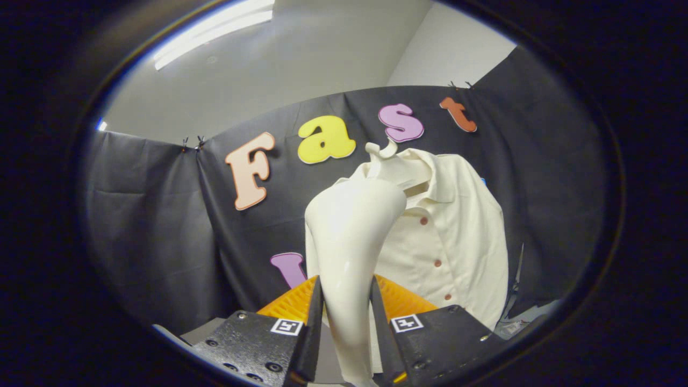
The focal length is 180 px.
depth at pixel x=299, y=128 = 75.5 centimeters
pixel x=285, y=241 observed depth = 63.8 centimeters
closer to viewer pixel x=229, y=269 vs pixel x=444, y=224 = Pixel x=444, y=224
depth of pixel x=458, y=184 = 34.5 centimeters
distance camera to pixel x=208, y=248 = 55.7 centimeters
Euclidean pixel x=208, y=248–pixel x=273, y=264 = 31.7 centimeters
depth of pixel x=273, y=264 = 61.8 centimeters
